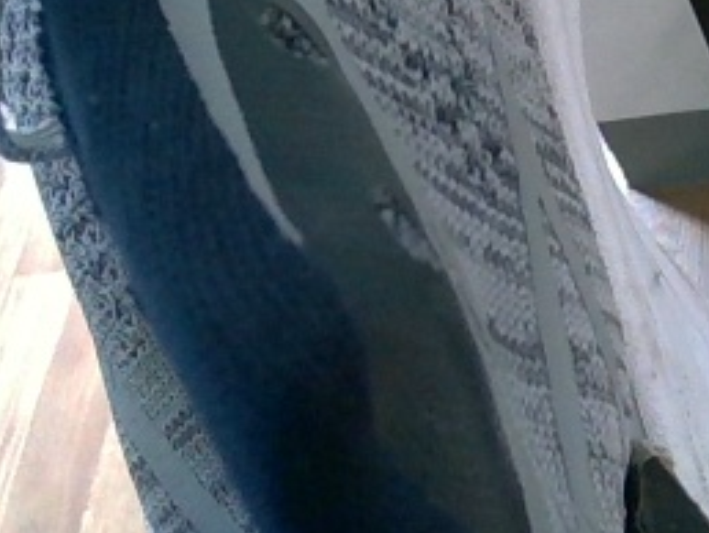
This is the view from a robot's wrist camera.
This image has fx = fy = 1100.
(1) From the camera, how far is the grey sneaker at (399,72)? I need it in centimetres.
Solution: 8.7
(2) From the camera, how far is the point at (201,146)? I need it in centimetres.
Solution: 7.1
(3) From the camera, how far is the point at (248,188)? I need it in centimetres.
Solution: 7.3
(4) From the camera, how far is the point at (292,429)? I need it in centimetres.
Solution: 6.9
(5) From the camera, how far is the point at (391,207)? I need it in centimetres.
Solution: 8.3
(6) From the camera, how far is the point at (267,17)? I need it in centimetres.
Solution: 7.9
